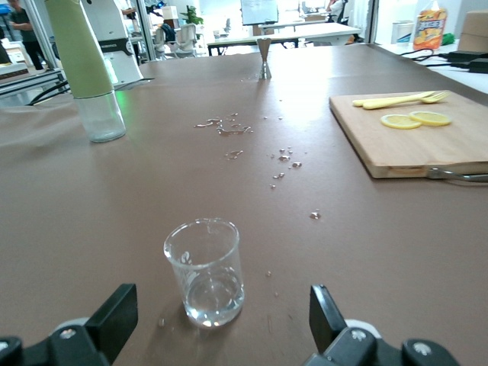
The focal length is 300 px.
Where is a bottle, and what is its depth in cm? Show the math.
Pixel: (432, 18)
Opposite edges: (417, 23), (443, 28)
Size in the image = sqrt((443 - 417)^2 + (28 - 23)^2) = 26 px
Real size: about 10.0 cm
Distance from the camera = focal length * real size / size in the image = 300 * 10.0 / 26 = 115.4 cm
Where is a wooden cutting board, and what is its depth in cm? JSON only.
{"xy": [392, 152], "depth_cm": 36.7}
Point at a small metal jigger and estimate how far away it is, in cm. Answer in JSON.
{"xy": [263, 42], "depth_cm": 91.0}
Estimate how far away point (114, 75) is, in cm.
99.1
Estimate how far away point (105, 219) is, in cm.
32.6
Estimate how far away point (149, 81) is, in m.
1.09
